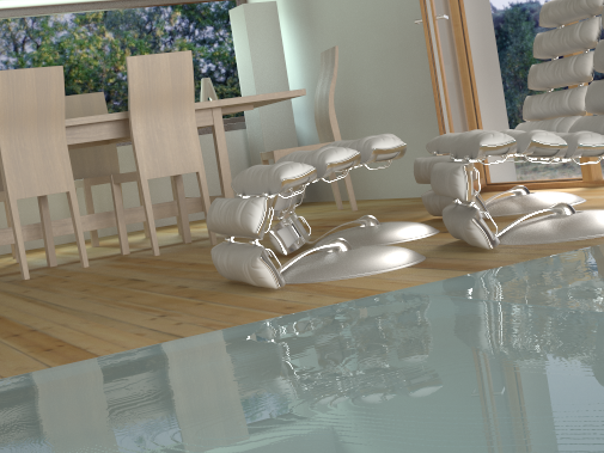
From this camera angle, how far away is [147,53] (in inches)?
327

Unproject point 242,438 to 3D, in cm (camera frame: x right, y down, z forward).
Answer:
(-9, 33, 169)

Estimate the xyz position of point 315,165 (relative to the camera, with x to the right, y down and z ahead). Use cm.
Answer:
(4, -20, 345)

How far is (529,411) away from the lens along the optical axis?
1.61 m

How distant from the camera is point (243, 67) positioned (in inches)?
312

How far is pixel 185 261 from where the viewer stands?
15.8 feet

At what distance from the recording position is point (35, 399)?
2.21 metres

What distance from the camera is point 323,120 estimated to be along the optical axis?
6582mm

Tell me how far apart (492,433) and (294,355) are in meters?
0.81

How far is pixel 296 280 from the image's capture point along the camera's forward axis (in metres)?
3.48

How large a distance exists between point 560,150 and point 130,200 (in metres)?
4.78

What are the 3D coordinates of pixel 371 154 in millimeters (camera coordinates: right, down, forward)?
(222, -231, 3411)

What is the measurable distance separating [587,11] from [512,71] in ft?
50.4

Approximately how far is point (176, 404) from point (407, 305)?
35.4 inches

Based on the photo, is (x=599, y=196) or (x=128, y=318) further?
(x=599, y=196)

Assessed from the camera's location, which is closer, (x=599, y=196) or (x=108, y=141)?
(x=599, y=196)

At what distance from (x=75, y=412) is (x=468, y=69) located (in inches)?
189

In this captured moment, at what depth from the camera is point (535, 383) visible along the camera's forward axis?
177cm

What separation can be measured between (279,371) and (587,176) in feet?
12.7

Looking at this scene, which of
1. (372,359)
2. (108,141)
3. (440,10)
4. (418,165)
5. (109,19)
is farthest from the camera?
(109,19)

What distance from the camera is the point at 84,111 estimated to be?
7.15 metres

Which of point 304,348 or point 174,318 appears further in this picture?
point 174,318

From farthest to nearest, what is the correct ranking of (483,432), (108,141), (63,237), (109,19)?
(109,19) → (63,237) → (108,141) → (483,432)
